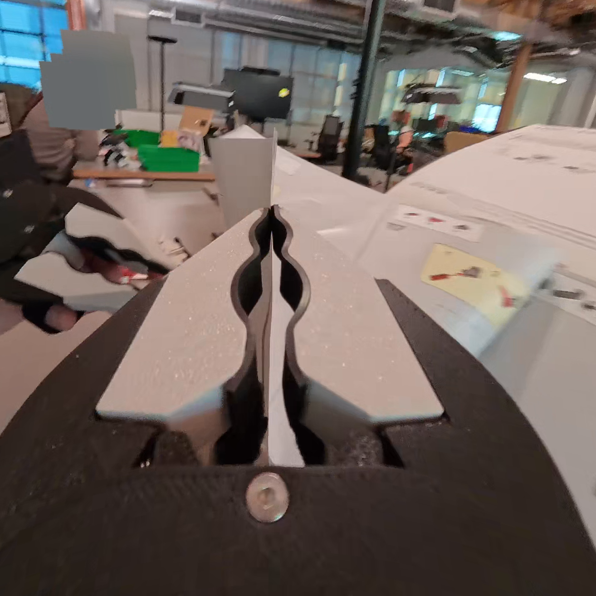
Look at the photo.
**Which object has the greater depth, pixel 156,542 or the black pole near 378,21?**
the black pole near 378,21

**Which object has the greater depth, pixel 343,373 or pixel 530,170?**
pixel 530,170

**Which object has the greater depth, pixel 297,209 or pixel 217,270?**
pixel 297,209

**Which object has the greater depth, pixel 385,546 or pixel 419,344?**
pixel 419,344

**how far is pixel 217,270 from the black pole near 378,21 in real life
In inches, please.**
43.8 in

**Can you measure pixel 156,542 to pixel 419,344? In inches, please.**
2.3 in

